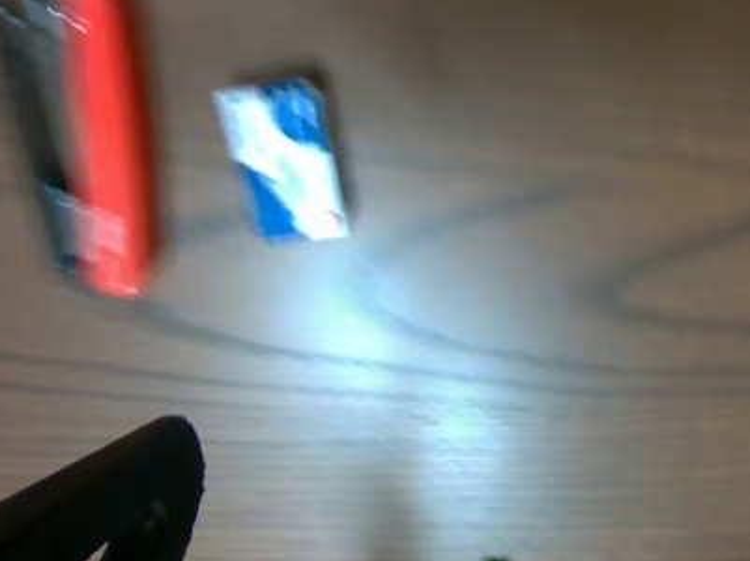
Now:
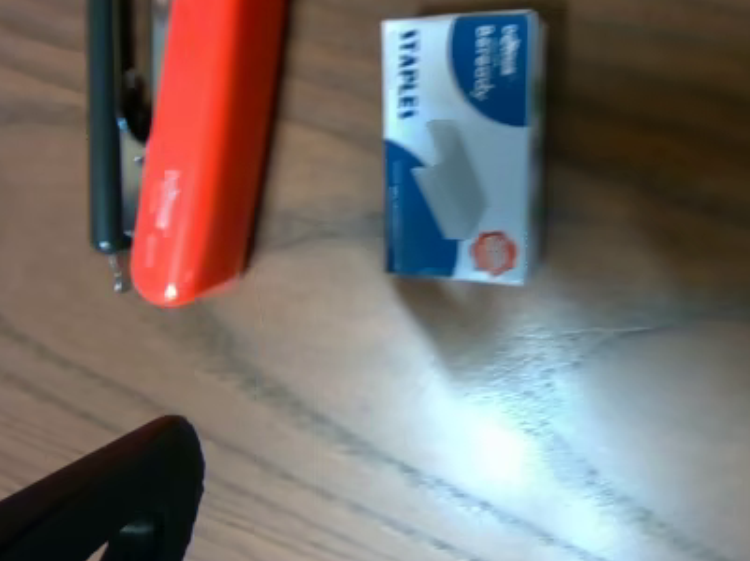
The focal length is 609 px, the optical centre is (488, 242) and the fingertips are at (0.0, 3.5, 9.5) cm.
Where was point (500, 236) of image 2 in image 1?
[329, 213]
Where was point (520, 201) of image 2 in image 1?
[334, 192]
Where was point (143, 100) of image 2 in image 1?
[66, 169]
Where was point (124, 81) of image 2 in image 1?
[48, 158]
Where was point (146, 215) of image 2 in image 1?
[103, 247]
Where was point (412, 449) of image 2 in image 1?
[303, 343]
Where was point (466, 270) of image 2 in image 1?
[312, 234]
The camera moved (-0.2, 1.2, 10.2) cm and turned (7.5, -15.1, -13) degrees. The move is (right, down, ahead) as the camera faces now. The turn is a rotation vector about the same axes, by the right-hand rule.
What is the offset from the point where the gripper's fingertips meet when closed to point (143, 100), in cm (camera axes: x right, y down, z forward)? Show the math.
Match in image 1: (66, 169)
Lens distortion: small
Corrected for the turn = (66, 169) rotated by (-7.5, 15.1, 13) degrees = (288, 189)
Disparity in x = 288 - 143 = 145 px
Pixels from centre = 288 - 488 = -200 px
Depth = (focal length * move right - pixels from centre * move ahead) / disparity = (609 * (-0.2) - (-200) * 10.2) / 145 = (-121.8 - (-2040)) / 145 = 1918.2 / 145 = 13.2 cm
Right of the camera = (x - centre x) * depth / focal length = (143 - 488) * 13.2 / 609 = -7.5 cm
Down from the camera = (y - centre y) * depth / focal length = (100 - 242) * 13.2 / 609 = -3.1 cm
Offset = (right, down, depth) - fingertips = (-7.5, -3.1, 13.2) - (0.0, 3.5, 9.5) = (-7.5, -6.6, 3.7) cm
If I closed now, would that point be between the fingertips? no
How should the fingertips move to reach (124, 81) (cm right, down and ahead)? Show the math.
Match in image 1: (48, 158)
Lens distortion: small
Corrected for the turn = (48, 158) rotated by (-7.5, 15.1, 13) degrees = (277, 177)
Disparity in x = 277 - 124 = 153 px
Pixels from centre = 277 - 488 = -211 px
Depth = (focal length * move right - pixels from centre * move ahead) / disparity = (609 * (-0.2) - (-211) * 10.2) / 153 = (-121.8 - (-2152.2)) / 153 = 2030.4 / 153 = 13.3 cm
Right of the camera = (x - centre x) * depth / focal length = (124 - 488) * 13.3 / 609 = -7.9 cm
Down from the camera = (y - centre y) * depth / focal length = (81 - 242) * 13.3 / 609 = -3.5 cm
Offset = (right, down, depth) - fingertips = (-7.9, -3.5, 13.3) - (0.0, 3.5, 9.5) = (-7.9, -7.0, 3.8) cm
If I closed now, would that point be between the fingertips? no
